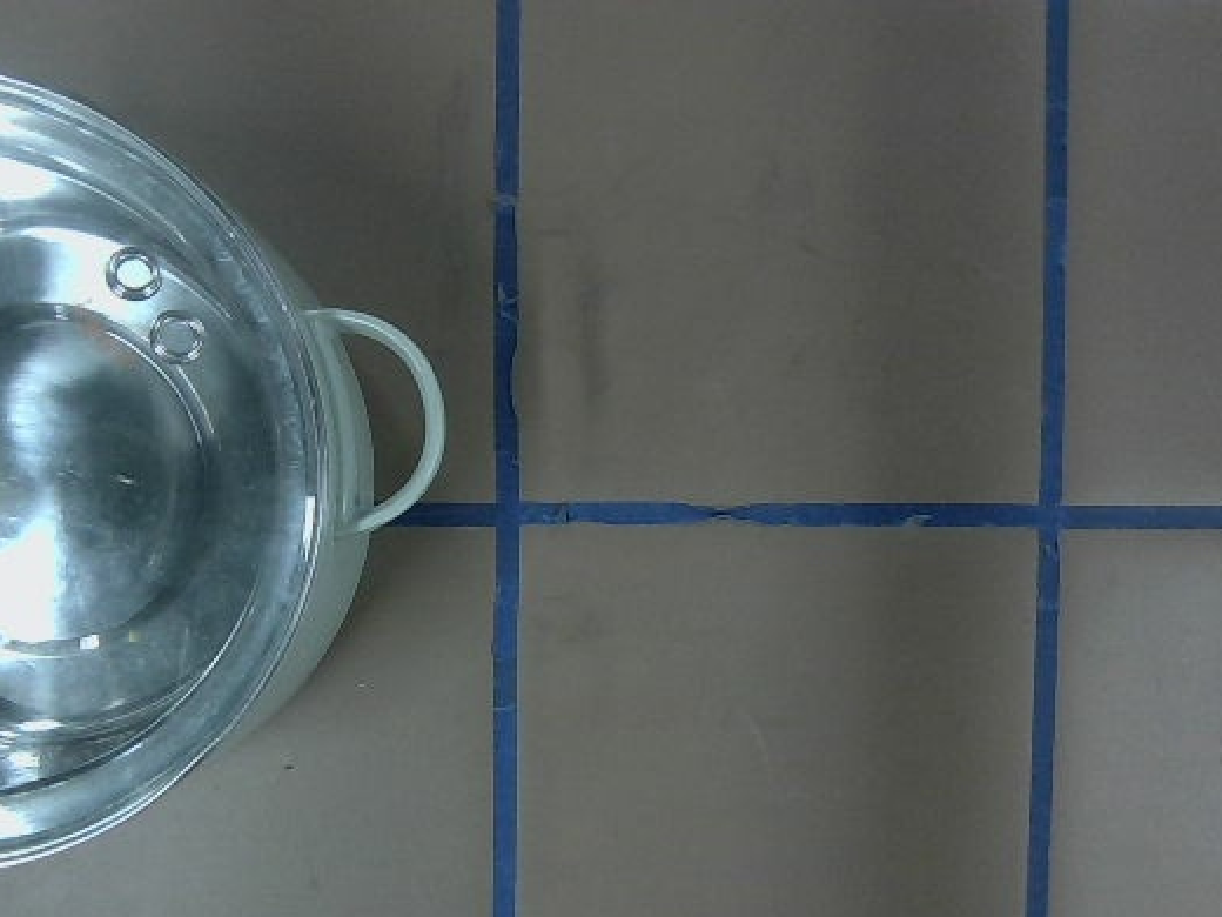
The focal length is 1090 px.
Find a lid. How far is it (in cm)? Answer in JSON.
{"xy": [38, 412], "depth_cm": 40.5}
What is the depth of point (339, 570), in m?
0.38
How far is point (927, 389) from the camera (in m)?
0.47
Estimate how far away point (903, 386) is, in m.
0.47
